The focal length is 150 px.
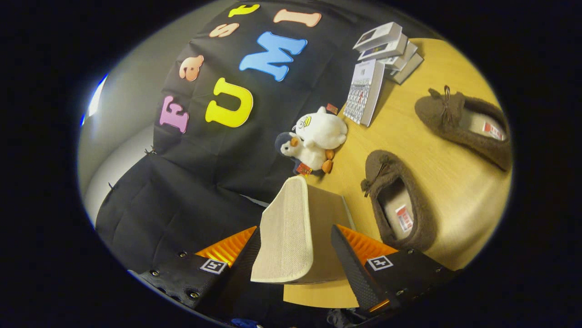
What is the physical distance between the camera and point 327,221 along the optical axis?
0.268 m

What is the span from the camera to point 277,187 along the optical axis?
1080mm

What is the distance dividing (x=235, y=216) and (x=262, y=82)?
0.958m

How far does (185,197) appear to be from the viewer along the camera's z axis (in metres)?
0.791

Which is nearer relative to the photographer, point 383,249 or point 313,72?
point 383,249

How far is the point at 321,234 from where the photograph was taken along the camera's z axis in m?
0.230

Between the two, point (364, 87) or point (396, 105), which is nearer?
point (396, 105)

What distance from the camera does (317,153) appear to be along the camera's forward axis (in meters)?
0.522

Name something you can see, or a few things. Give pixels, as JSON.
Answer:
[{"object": "box lid", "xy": [286, 232]}, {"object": "books", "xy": [386, 50]}, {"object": "worktop", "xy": [436, 150]}]

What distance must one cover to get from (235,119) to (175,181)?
677mm

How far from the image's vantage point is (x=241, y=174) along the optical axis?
102.1 cm

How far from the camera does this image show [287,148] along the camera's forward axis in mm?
519

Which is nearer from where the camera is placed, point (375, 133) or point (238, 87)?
point (375, 133)

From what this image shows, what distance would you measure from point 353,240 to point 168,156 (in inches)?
53.47

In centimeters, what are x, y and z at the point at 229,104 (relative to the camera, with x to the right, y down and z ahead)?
(-39.3, -45.5, 76.0)

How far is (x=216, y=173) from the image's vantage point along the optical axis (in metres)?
1.002

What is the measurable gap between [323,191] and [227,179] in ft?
2.961

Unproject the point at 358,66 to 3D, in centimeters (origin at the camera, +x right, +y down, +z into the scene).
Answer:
(23.3, -43.7, 38.2)
